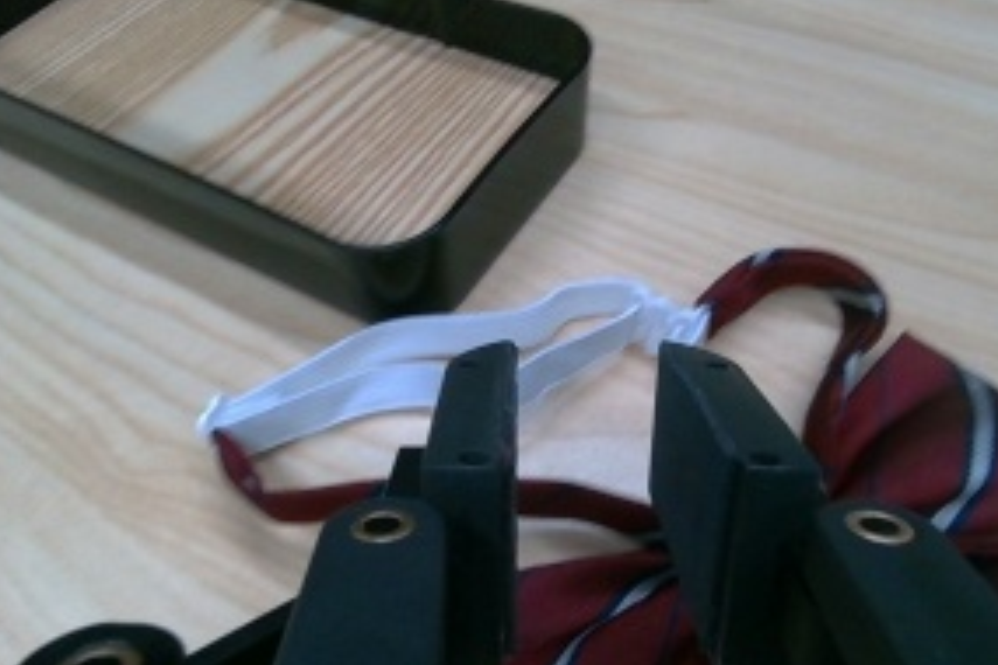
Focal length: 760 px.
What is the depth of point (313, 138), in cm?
21.7
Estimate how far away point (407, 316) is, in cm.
18.5
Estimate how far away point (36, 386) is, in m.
0.186
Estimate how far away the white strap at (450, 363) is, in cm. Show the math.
Actual size: about 11.2 cm
Opposite edges: (205, 413), (710, 312)
Apparent size = sqrt((710 - 205)^2 + (413 - 312)^2) = 515 px
Depth = focal length * actual size / apparent size = 760 * 11.2 / 515 = 16.5 cm
